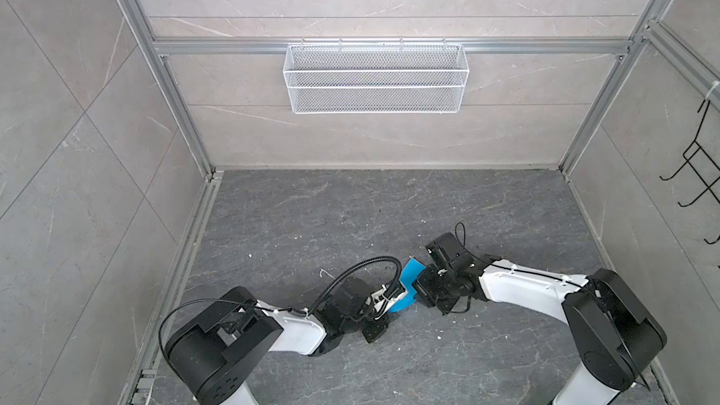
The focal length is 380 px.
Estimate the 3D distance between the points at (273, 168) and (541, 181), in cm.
87.6
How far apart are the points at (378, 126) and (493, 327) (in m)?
0.646
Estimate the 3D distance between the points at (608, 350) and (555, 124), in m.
0.849
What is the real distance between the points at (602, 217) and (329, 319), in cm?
87.5
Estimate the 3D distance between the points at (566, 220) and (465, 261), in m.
0.539
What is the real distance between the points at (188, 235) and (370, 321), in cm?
65.3
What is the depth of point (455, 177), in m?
1.215
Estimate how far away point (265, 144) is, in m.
1.205
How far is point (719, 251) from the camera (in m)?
0.724
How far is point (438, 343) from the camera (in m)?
0.872
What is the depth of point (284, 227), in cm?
108.6
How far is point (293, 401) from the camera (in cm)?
79.6
